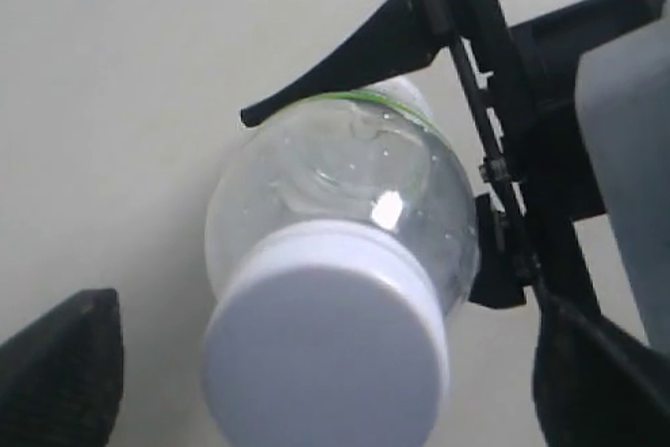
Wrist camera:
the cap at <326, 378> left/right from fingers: Left: 2mm
